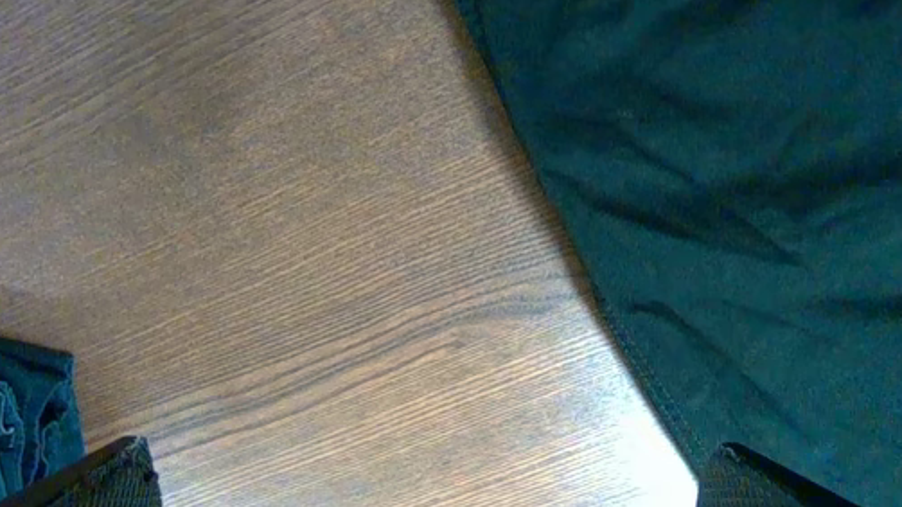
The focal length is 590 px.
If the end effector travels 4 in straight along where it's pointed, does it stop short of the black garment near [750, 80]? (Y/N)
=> Y.
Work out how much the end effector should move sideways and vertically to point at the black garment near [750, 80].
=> Right 5.3 in, up 1.5 in.
